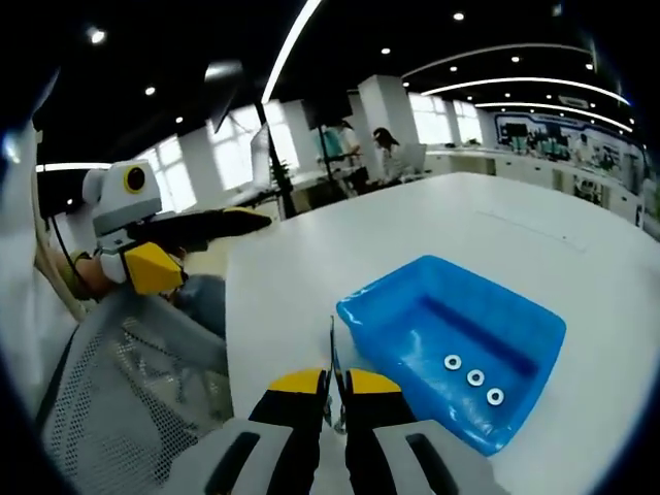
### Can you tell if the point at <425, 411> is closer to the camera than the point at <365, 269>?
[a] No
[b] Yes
[b] Yes

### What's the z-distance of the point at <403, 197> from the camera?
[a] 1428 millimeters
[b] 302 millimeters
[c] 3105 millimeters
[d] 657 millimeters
[d] 657 millimeters

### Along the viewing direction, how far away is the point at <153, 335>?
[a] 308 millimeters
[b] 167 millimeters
[b] 167 millimeters

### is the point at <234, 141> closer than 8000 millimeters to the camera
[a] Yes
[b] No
[a] Yes

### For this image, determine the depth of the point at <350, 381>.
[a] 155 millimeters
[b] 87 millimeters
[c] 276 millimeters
[b] 87 millimeters

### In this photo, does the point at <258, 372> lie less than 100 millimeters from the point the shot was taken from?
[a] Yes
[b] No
[b] No

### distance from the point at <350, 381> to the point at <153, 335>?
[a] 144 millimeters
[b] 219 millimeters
[b] 219 millimeters

